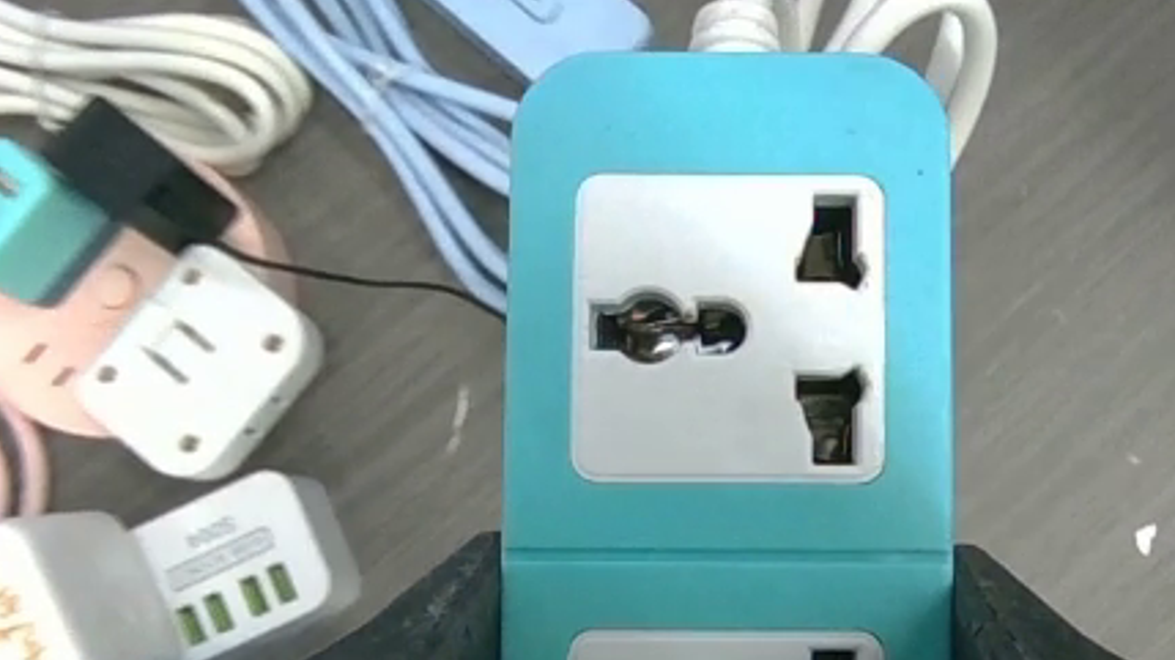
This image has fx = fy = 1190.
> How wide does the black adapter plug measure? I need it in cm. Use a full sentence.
The real width of the black adapter plug is roughly 2.5 centimetres.
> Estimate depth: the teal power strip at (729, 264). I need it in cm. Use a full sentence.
The distance from the camera to the teal power strip at (729, 264) is 12.9 centimetres.
